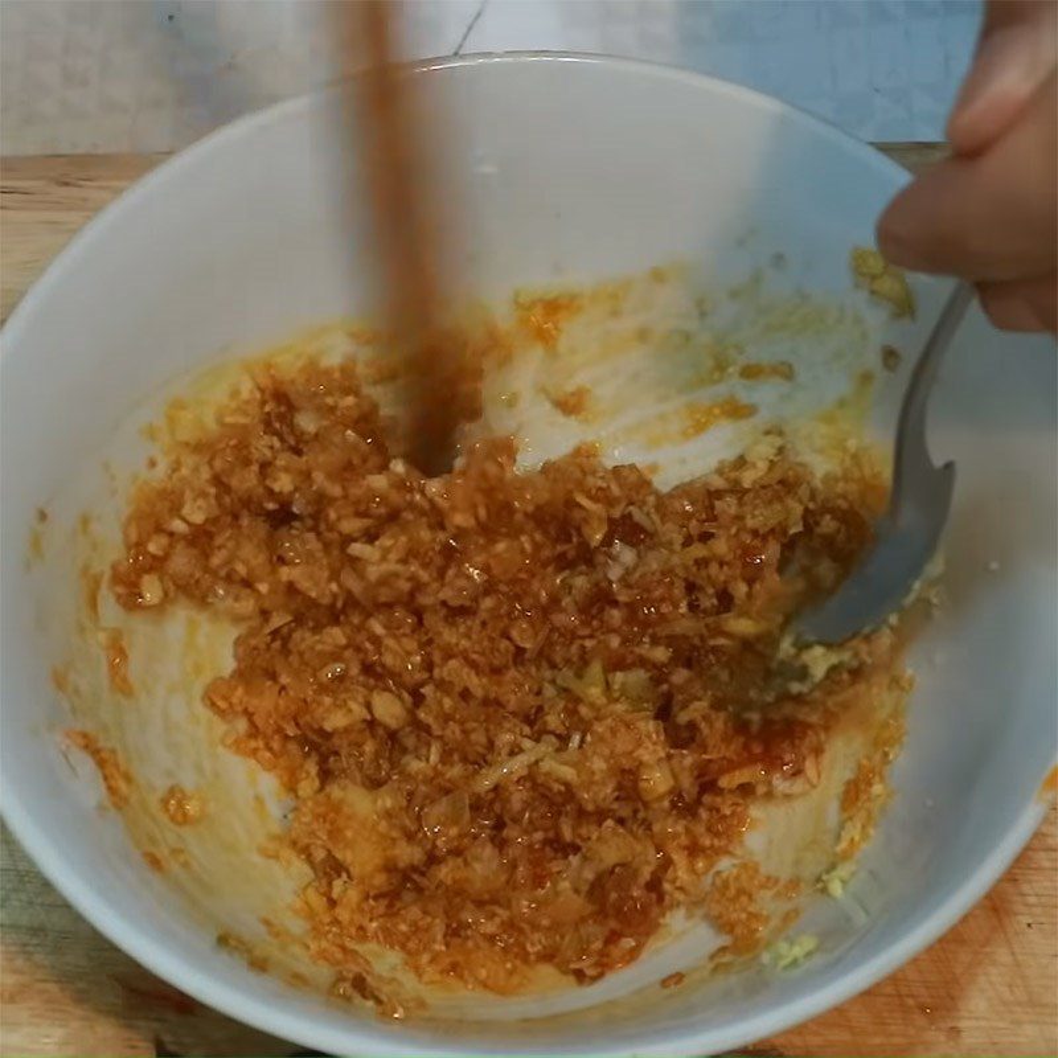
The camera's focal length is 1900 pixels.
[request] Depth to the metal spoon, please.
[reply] 43.0 cm
